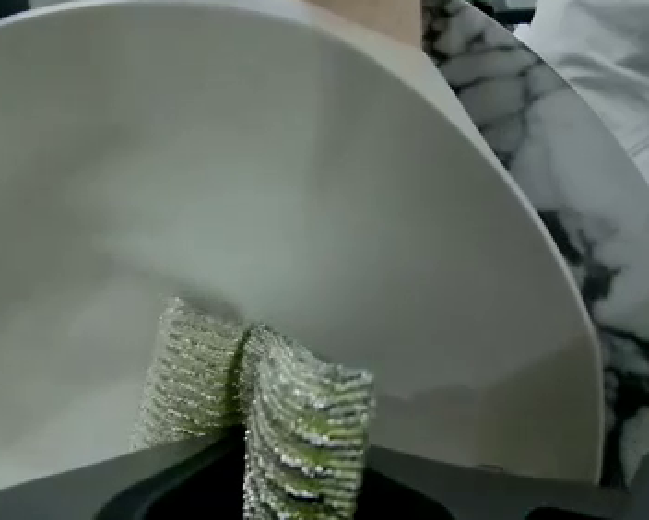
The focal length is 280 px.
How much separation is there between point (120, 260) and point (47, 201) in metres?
0.035

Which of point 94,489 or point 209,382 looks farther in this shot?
point 209,382

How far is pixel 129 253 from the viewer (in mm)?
86

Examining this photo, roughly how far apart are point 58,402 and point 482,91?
21.1 cm

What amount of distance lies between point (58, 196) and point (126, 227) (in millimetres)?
28

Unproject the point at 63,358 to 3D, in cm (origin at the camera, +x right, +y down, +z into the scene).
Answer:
(-9.7, 3.6, 7.2)

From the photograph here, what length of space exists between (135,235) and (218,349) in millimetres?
55

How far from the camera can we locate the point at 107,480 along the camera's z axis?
4.4 cm

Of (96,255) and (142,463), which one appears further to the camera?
(96,255)

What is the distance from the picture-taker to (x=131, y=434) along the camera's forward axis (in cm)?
8.4

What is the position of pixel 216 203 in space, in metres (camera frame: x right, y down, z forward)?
(-0.037, -0.020, 0.092)

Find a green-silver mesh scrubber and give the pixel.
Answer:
[279, 445]

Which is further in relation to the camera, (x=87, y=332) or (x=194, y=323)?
(x=194, y=323)

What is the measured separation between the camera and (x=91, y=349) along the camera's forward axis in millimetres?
78

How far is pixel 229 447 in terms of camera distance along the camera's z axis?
76 mm

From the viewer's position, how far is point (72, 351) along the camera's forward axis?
0.074 meters

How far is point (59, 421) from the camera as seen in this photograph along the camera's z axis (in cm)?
6.7

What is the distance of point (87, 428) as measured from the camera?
72mm
